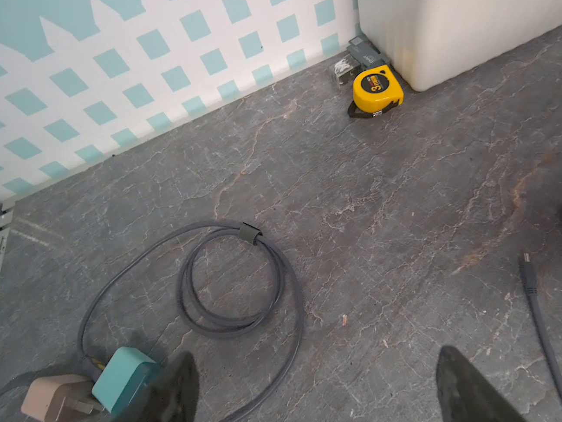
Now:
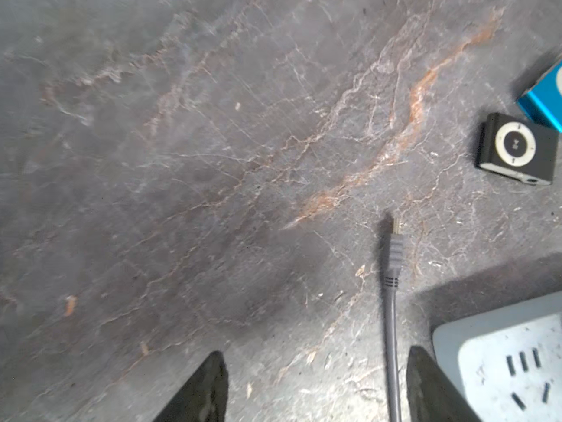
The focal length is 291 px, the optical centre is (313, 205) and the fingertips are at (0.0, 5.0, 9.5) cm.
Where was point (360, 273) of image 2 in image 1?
[507, 298]
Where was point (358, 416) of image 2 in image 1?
[532, 394]
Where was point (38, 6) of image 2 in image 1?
[316, 185]
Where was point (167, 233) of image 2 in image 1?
[388, 280]
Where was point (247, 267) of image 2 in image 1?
[435, 296]
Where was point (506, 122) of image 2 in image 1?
out of view
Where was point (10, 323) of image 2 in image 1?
[318, 329]
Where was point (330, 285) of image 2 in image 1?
[489, 305]
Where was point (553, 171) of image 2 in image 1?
out of view
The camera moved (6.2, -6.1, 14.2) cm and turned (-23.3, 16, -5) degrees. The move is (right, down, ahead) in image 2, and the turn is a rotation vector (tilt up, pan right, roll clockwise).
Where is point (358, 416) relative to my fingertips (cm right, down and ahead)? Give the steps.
Match in image 1: (532, 394)
Lens distortion: small
Corrected for the turn = (532, 394) rotated by (23.3, -16, 5) degrees = (396, 251)
Disparity in y = 251 - 416 = -165 px
Pixels from centre = 251 - 205 = 46 px
Depth = (focal length * move down - pixels from centre * move ahead) / disparity = (291 * (-6.1) - 46 * 14.2) / (-165) = (-1775.1 - 653.2) / (-165) = -2428.3 / (-165) = 14.7 cm
Right of the camera ≈ 2.3 cm
Down from the camera ≈ 10.0 cm
From the fingertips = (right, down, depth) - fingertips = (2.3, 10.0, 14.7) - (0.0, 5.0, 9.5) = (2.3, 5.0, 5.2) cm
Between the fingers? no
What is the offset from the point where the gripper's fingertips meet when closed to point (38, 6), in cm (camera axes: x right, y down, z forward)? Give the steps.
Match in image 1: (316, 185)
Lens distortion: small
Corrected for the turn = (316, 185) rotated by (23.3, -16, 5) degrees = (235, 47)
Disparity in x = 235 - 38 = 197 px
Pixels from centre = 235 - 313 = -78 px
Depth = (focal length * move right - pixels from centre * move ahead) / disparity = (291 * 6.2 - (-78) * 14.2) / 197 = (1804.2 - (-1107.6)) / 197 = 2911.8 / 197 = 14.8 cm
Right of the camera ≈ -14.1 cm
Down from the camera ≈ -9.5 cm
From the fingertips = (right, down, depth) - fingertips = (-14.1, -9.5, 14.8) - (0.0, 5.0, 9.5) = (-14.1, -14.5, 5.3) cm
Between the fingers? no
